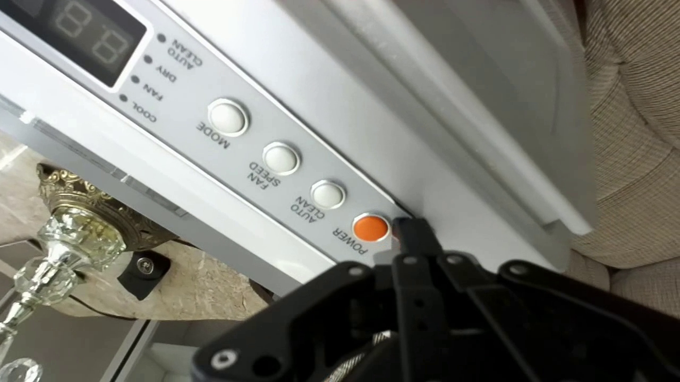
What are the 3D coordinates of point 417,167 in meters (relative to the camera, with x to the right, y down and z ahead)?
(0.032, -0.011, 0.163)

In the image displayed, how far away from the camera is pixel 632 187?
57.8 centimetres

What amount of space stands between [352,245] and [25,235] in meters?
0.893

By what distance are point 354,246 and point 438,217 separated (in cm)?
4.3

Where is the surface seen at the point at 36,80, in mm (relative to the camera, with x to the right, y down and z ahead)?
(-116, -43, 148)

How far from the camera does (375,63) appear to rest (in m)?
0.147

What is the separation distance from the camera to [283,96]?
148mm

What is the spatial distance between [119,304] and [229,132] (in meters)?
0.978

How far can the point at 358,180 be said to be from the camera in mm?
168

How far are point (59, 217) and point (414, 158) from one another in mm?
621

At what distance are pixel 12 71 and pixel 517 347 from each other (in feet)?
0.624

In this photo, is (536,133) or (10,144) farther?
(10,144)

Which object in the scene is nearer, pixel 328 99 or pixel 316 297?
pixel 316 297

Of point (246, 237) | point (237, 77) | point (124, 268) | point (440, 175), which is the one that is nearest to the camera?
point (237, 77)

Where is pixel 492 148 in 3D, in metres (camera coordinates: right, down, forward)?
(0.064, -0.020, 0.166)

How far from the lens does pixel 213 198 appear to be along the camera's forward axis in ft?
0.583

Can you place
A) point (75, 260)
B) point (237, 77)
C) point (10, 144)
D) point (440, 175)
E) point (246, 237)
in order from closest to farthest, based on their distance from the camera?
point (237, 77)
point (440, 175)
point (246, 237)
point (75, 260)
point (10, 144)

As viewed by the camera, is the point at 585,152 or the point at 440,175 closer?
the point at 440,175

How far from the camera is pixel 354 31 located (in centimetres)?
14.2

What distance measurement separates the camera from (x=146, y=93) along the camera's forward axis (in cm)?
14.9

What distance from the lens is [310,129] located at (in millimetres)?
155

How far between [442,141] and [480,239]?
0.054 meters

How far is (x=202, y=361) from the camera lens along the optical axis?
0.082 m
